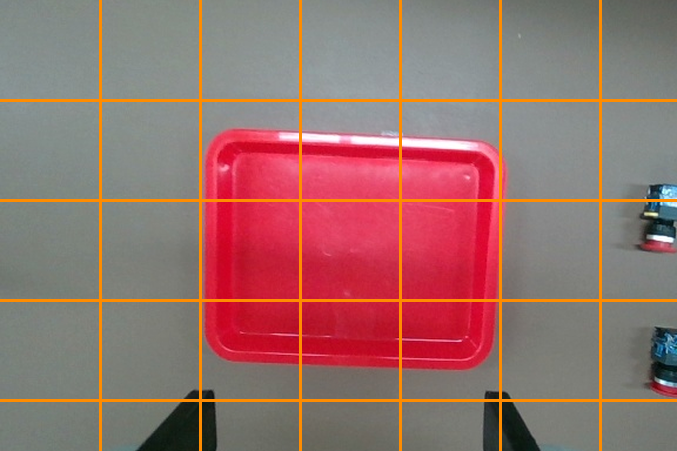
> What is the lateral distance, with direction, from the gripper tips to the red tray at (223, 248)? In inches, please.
7 in to the left.
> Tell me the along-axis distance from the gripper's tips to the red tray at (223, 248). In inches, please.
14 in from the fingertips.
